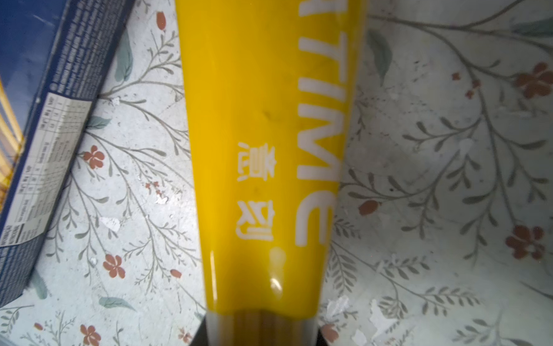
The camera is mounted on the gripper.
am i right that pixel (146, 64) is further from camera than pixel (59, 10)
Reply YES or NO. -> YES
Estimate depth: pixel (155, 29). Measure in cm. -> 11.9 cm
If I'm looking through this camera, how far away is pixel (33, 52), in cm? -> 9.0 cm
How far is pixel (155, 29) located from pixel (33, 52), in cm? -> 5.9 cm
